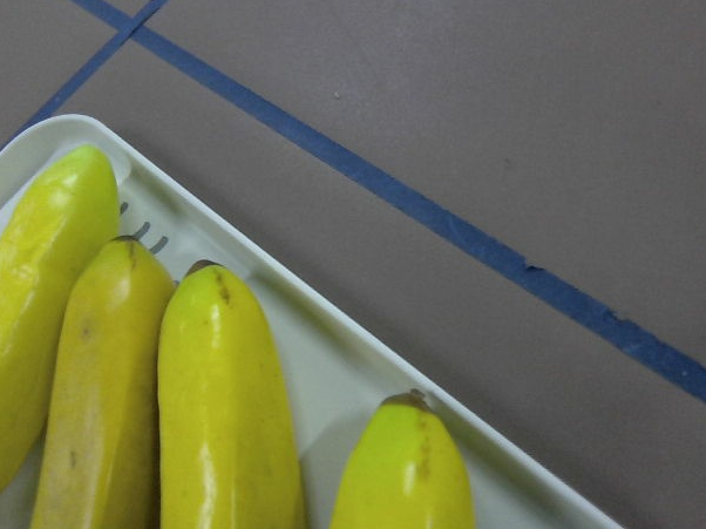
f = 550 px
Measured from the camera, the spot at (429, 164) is 21.1 centimeters away.
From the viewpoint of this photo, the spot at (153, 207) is 23.2 centimeters away.
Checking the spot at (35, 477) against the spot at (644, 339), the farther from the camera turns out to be the spot at (35, 477).
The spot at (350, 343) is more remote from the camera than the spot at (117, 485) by 3.5 centimeters.
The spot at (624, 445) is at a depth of 15.8 centimeters.
